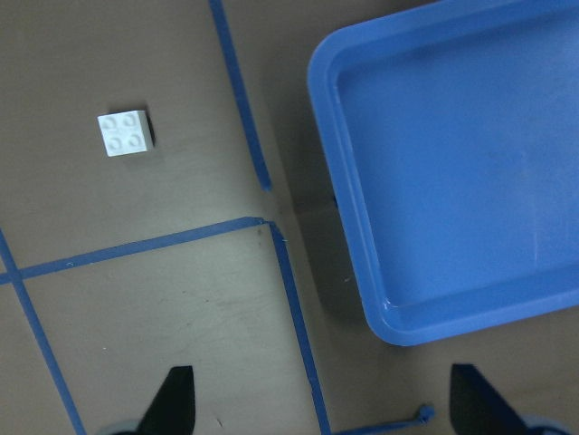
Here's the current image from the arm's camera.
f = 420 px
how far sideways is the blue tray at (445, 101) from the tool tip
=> 11 centimetres to the right
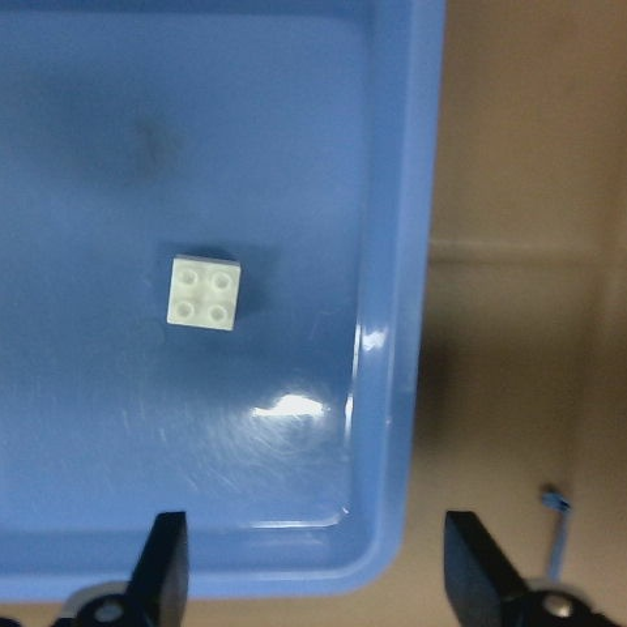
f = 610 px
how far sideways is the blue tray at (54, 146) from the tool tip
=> 12 centimetres to the left
